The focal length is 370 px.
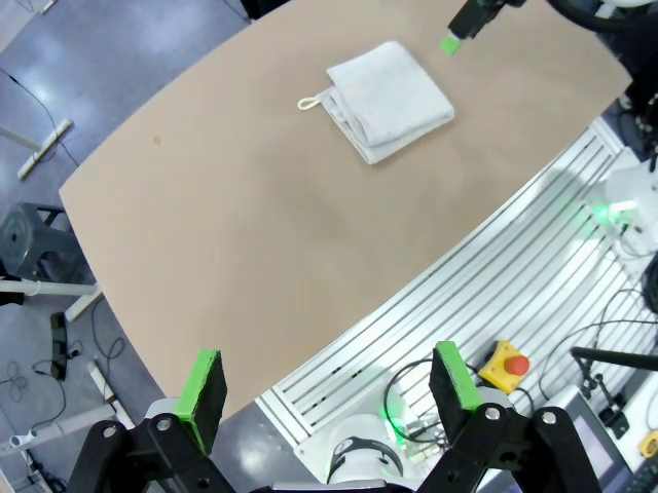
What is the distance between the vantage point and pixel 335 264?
23.40 inches

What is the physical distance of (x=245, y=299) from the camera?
1.970ft

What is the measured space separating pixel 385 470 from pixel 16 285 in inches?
53.11

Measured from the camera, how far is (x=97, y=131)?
1.680 metres

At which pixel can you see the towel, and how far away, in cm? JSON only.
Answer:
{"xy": [389, 101], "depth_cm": 59.9}

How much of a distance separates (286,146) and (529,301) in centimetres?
57.0

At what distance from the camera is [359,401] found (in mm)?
697

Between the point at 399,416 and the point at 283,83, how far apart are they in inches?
26.45

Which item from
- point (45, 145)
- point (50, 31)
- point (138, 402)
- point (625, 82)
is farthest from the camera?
point (50, 31)

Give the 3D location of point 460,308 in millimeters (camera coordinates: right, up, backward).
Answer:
(261, -106, -702)

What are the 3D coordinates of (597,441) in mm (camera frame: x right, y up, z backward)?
(583, -403, -580)

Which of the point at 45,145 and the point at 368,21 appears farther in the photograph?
the point at 45,145

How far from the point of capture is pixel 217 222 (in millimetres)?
620

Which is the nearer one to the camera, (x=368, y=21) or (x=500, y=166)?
(x=500, y=166)

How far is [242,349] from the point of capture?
59.1 centimetres

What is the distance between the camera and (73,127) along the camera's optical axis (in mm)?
1704

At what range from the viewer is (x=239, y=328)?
0.595 meters

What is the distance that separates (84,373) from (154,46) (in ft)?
5.860
